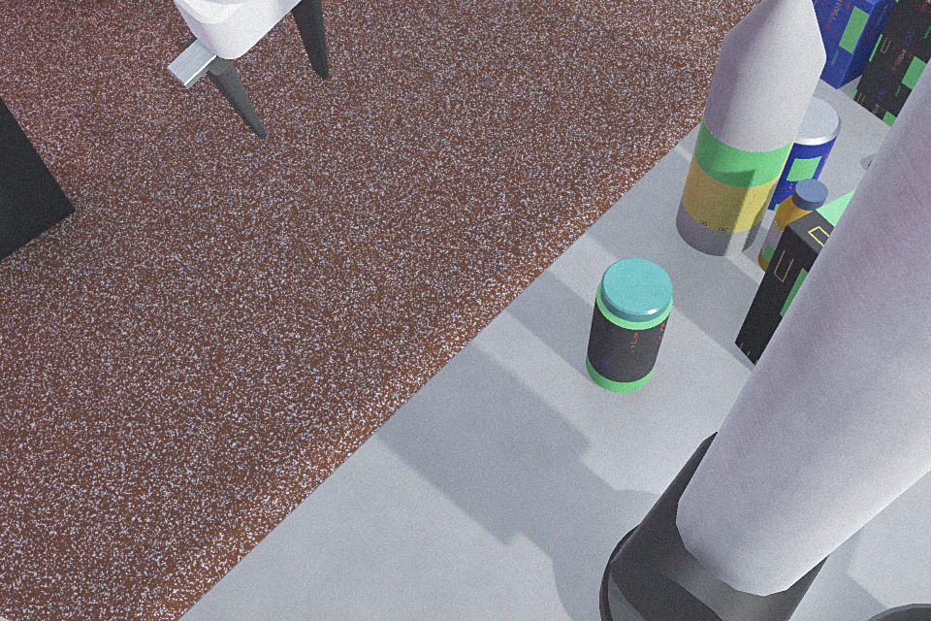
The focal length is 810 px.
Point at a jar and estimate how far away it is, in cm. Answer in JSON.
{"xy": [628, 324], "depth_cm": 68.4}
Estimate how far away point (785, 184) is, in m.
0.863
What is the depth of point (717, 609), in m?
0.470
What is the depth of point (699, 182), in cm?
81.1
